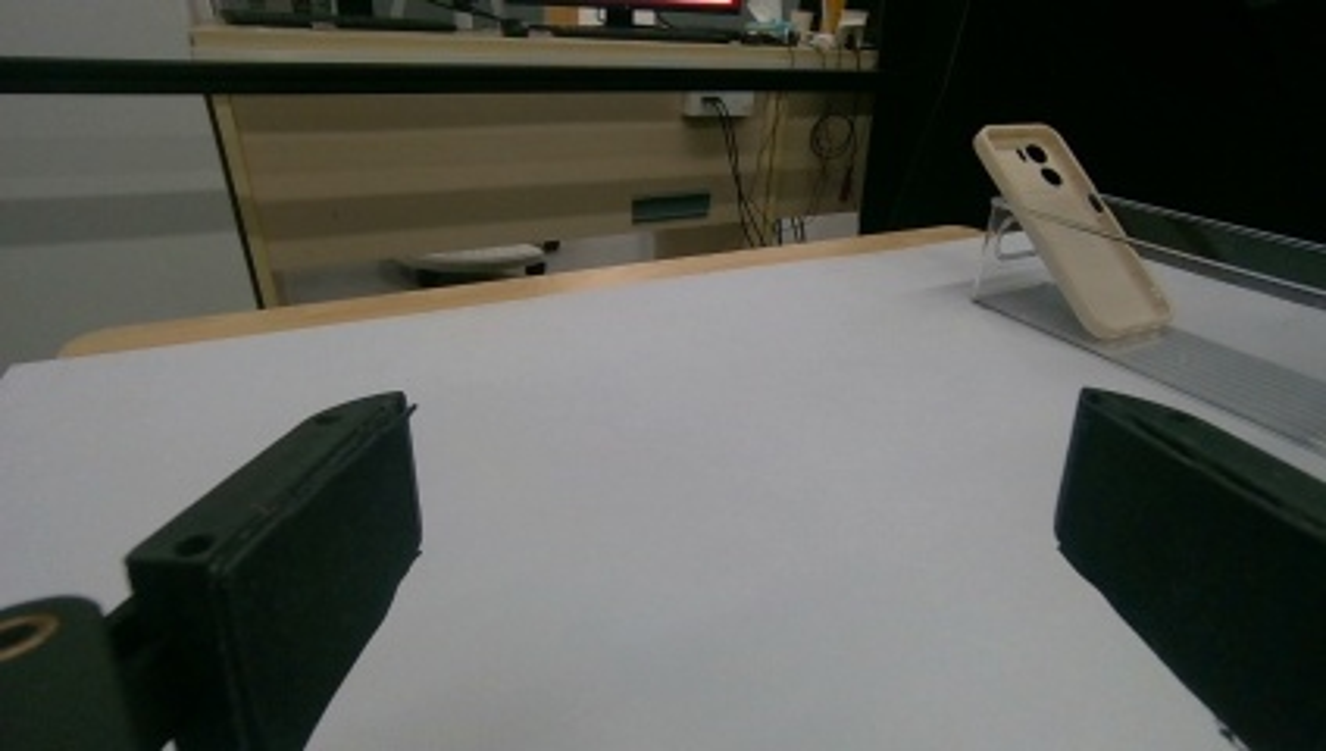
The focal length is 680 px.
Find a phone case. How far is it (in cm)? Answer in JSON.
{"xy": [1118, 298], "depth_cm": 43.7}
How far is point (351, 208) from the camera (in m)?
1.341
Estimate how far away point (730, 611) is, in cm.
22.1
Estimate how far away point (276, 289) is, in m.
1.342
